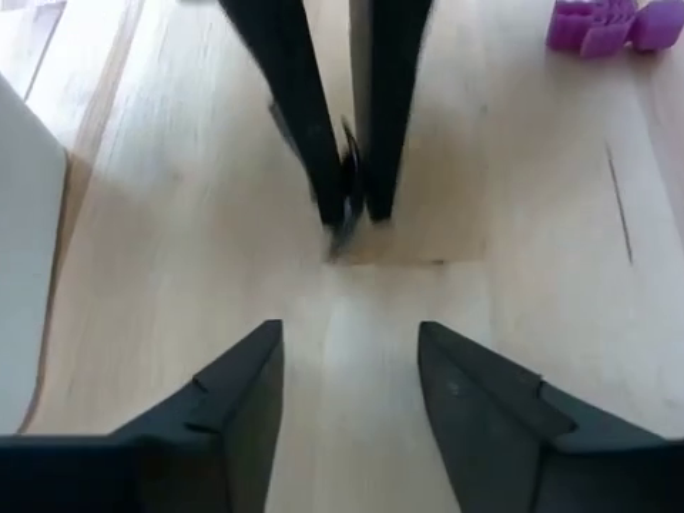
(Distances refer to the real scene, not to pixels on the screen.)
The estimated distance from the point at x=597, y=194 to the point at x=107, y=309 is 14.2 cm.
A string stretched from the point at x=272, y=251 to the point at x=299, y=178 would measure 2.6 cm.
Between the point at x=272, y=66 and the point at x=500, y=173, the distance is 7.2 cm.
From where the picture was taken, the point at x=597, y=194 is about 12.6 cm away.
